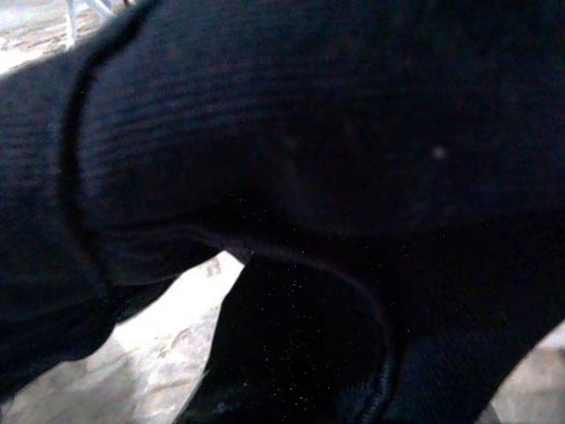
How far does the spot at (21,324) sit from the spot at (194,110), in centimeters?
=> Around 5.1 cm, point to point.
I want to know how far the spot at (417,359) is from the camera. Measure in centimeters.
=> Approximately 5.4 cm.
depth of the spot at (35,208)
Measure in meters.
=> Roughly 0.051 m.
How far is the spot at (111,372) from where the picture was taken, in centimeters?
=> Looks like 72.0 cm.
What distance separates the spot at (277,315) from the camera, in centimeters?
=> It's roughly 6.9 cm from the lens.
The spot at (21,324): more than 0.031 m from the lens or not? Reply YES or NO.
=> YES
